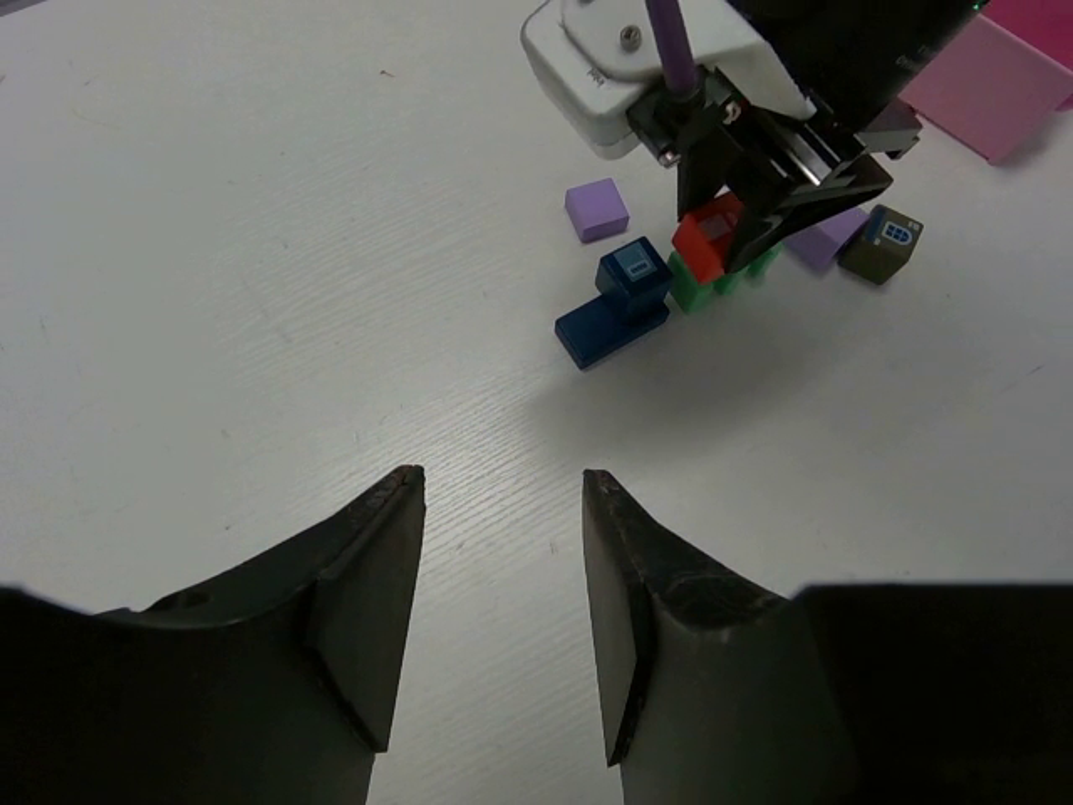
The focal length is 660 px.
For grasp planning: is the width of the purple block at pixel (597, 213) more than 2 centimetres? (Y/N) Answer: Y
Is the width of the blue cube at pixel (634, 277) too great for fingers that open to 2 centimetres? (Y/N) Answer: Y
